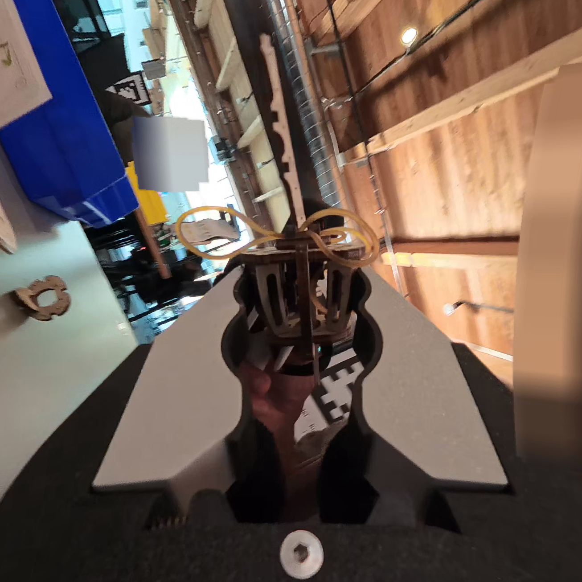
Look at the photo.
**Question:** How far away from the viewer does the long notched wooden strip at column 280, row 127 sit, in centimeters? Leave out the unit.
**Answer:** 14

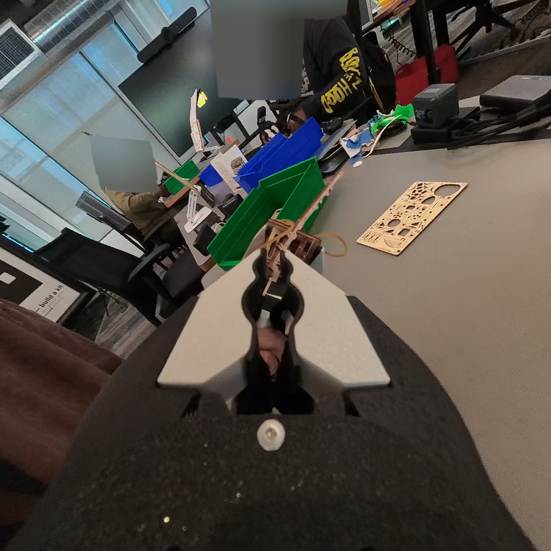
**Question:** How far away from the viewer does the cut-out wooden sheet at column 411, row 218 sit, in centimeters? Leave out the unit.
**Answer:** 39

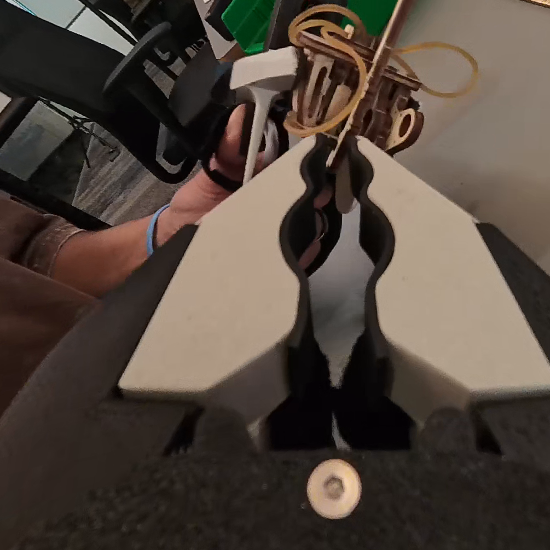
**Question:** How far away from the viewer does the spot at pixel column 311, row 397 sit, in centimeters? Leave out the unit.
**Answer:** 30

